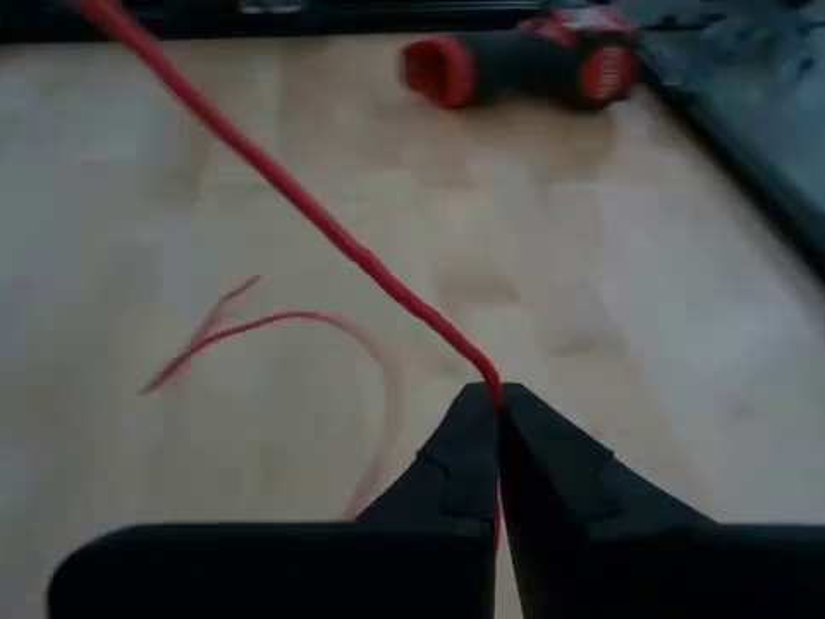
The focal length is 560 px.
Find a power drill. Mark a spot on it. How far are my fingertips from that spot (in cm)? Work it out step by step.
Where the fingertips would meet: pixel (497, 406), depth ≈ 10.9 cm
Power drill: pixel (562, 59), depth ≈ 40.1 cm
Ahead = object depth - fingertip depth = 40.1 - 10.9 = 29.2 cm
Right of the fingertips ≈ 7.6 cm
Down from the fingertips ≈ -20.1 cm
Straight-line distance = √(ahead² + right² + down²) = √(29.2² + 7.6² + (-20.1)²) = 36.3 cm
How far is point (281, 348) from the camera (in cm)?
26.2
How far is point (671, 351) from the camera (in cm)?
27.2
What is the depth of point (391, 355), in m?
0.263
